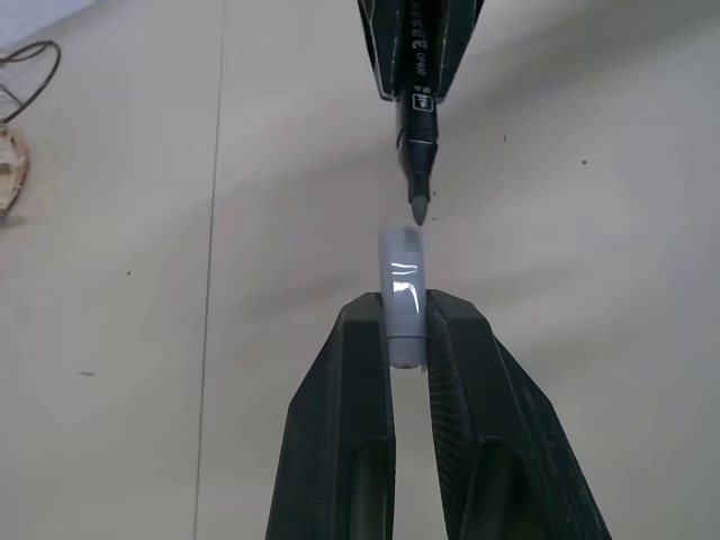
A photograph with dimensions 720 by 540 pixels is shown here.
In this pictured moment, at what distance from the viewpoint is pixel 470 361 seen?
0.070 metres

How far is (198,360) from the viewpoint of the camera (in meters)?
0.235

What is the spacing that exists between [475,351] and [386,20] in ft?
0.269

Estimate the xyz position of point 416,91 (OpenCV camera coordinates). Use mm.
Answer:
(13, -44, 107)

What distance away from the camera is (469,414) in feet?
0.206

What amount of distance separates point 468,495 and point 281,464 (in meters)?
0.027

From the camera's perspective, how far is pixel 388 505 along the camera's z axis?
0.064 m

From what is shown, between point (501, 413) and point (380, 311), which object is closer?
point (501, 413)

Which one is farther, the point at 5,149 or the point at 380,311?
the point at 5,149

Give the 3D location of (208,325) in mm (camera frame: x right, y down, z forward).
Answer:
(-84, 30, 243)

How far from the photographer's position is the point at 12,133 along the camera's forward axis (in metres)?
0.431

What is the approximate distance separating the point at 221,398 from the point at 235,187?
13.7 centimetres

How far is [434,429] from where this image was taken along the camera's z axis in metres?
0.082

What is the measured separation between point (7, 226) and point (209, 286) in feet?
0.810

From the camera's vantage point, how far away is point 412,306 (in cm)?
9.2

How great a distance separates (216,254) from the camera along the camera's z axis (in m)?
0.266

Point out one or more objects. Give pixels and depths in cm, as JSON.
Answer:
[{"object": "cap", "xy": [405, 286], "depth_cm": 9.4}]

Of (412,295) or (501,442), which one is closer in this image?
(501,442)
